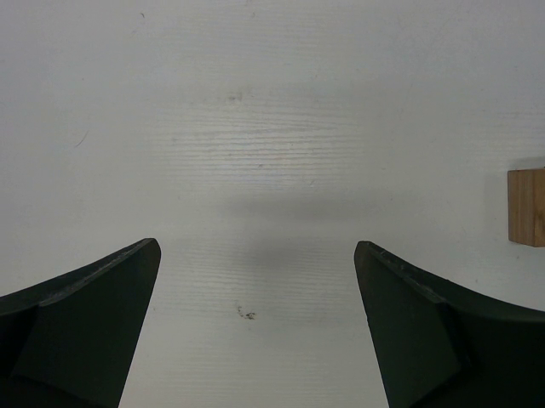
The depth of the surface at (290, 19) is 270mm.
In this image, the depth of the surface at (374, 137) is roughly 274mm.
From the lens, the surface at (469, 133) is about 271mm away.
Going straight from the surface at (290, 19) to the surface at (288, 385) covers 313mm.
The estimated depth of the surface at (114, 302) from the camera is 108mm.
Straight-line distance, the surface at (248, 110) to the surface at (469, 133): 183mm.
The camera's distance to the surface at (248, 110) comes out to 276mm.
